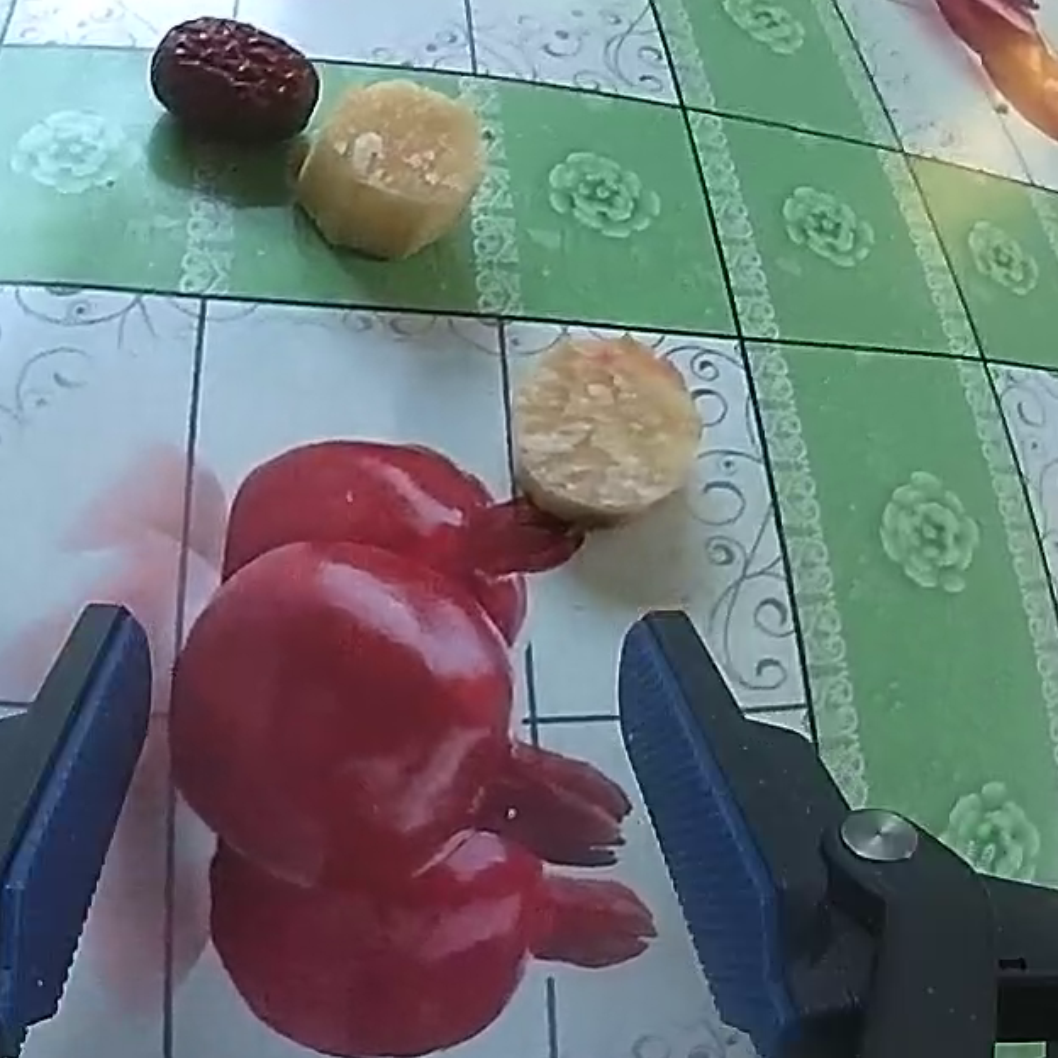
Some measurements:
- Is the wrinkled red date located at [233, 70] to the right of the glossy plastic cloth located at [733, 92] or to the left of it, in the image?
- left
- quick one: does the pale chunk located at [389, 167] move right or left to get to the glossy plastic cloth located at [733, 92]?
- right
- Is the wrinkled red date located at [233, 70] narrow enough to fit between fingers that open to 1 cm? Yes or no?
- no
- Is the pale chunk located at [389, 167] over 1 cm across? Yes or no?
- yes
